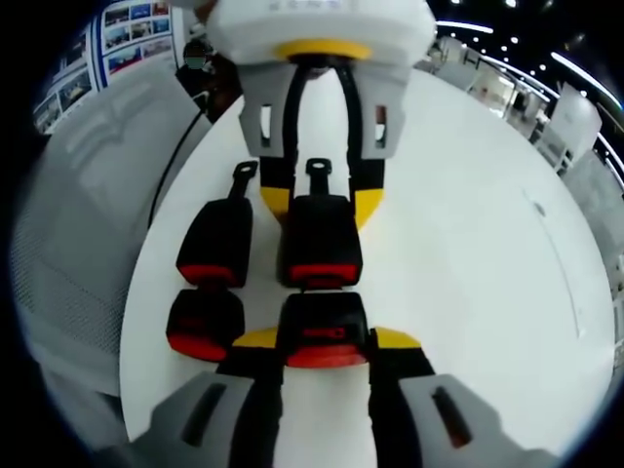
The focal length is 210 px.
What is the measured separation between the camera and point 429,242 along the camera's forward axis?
17.2 centimetres

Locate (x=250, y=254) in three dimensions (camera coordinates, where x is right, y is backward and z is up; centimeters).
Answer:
(-5.6, -16.2, -1.3)

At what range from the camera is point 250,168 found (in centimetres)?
22.6

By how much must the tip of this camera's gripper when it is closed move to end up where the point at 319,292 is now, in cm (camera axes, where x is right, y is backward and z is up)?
(-0.4, -0.1, 2.8)

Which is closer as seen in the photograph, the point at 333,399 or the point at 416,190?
the point at 333,399

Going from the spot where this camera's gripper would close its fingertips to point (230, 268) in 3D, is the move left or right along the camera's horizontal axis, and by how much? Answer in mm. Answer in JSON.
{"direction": "left", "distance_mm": 62}

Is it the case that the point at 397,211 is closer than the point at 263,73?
No

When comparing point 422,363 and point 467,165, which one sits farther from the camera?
point 467,165

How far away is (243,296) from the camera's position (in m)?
0.143

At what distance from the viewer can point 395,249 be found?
0.550 ft

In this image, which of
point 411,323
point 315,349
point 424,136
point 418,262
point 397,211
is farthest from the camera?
point 424,136

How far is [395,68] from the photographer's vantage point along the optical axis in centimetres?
7.6

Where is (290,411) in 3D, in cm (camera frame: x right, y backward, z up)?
(-1.9, -9.8, -11.3)

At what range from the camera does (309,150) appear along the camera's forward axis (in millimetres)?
248

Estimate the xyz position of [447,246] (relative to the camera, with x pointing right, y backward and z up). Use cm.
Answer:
(12.3, -17.0, -0.7)

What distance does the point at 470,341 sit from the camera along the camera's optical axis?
0.119 m

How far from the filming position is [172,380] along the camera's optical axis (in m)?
0.099

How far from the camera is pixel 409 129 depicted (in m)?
0.306

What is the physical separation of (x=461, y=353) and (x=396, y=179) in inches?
7.54

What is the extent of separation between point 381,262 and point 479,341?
0.381ft

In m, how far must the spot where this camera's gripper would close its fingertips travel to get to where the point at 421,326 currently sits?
0.073

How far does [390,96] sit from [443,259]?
0.467ft

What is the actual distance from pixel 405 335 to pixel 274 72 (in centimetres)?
15.1

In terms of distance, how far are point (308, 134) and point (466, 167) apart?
255 mm

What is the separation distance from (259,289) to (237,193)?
10.4 centimetres

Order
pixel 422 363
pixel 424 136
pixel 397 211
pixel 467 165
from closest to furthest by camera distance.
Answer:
pixel 422 363, pixel 397 211, pixel 467 165, pixel 424 136

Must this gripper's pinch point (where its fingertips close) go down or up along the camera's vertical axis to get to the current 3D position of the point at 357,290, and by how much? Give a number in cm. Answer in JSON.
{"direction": "up", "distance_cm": 2.4}
